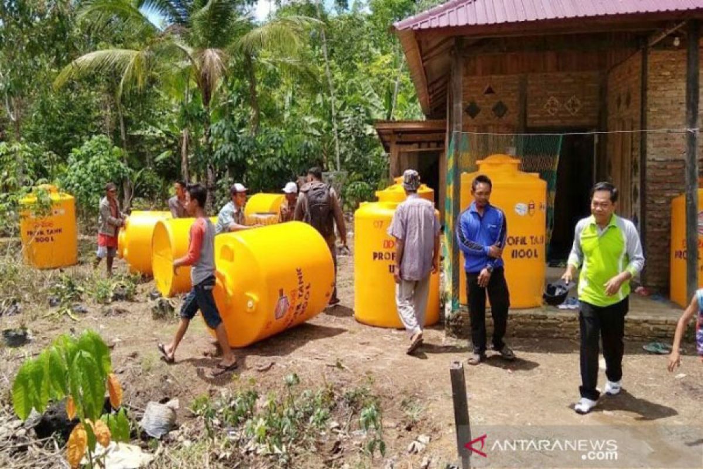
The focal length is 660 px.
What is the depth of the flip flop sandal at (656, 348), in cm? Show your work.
Edge pixels: (642, 347), (670, 349)
True size ≈ 26.1 cm
Size in pixels = √((670 − 642)² + (349 − 347)²) = 28 px
Depth = focal length × true size ÷ size in pixels = 660 × 26.1 ÷ 28 = 615.2 cm
